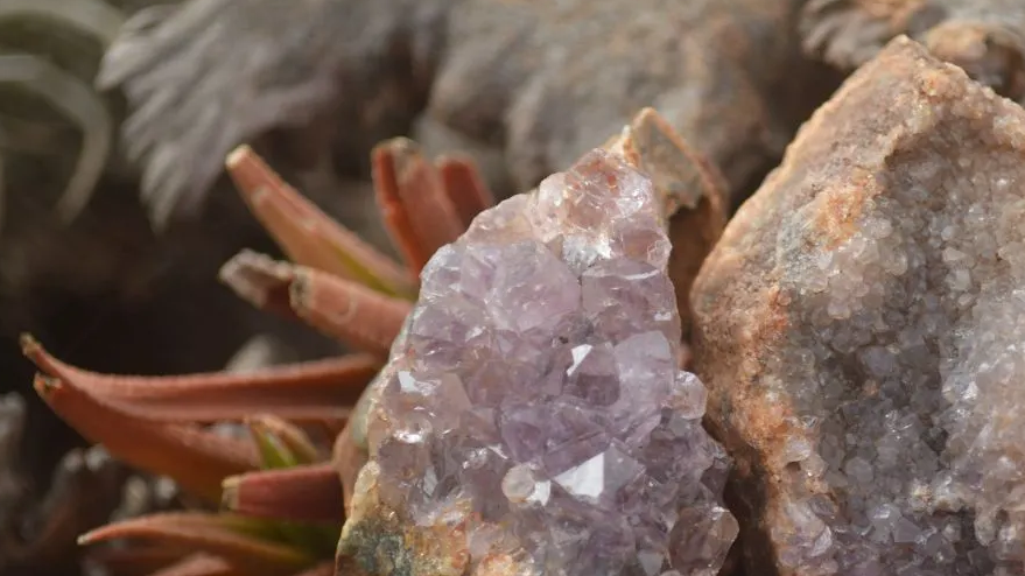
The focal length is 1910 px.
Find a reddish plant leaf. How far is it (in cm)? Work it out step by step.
Pixel: (224, 390)
Opposite edges: (23, 351), (364, 390)
Span in pixels = sqrt((364 - 23)^2 + (390 - 351)^2) = 343 px
Actual span ≈ 3.1 cm
Depth = focal length * actual span / span in pixels = 1910 * 3.1 / 343 = 17.3 cm
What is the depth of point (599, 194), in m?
0.15
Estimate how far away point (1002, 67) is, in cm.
18.8
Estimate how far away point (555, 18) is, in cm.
22.7
